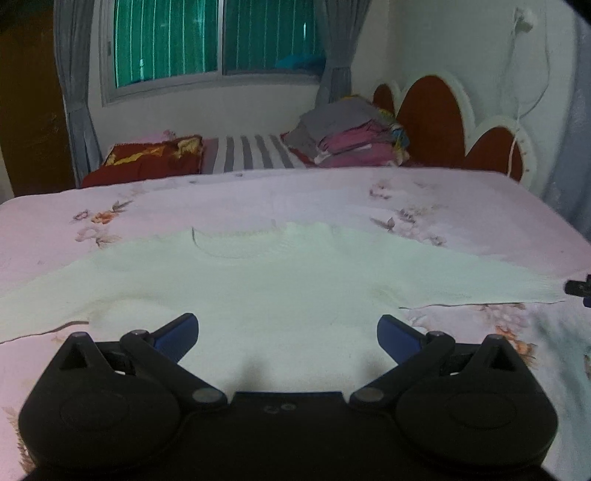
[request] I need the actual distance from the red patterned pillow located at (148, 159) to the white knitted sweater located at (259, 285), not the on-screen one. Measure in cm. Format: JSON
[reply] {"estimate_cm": 114.1}
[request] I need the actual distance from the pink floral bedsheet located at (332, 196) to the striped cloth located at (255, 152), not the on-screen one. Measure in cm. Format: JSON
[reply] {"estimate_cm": 113.5}
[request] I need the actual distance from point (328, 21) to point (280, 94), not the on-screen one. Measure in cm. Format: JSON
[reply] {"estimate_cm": 64.6}
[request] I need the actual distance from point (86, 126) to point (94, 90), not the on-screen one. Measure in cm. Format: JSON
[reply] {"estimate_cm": 26.4}
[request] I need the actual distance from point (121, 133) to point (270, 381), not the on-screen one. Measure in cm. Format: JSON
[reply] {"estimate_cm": 198.1}
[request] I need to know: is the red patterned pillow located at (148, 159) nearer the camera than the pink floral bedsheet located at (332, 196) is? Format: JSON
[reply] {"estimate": false}
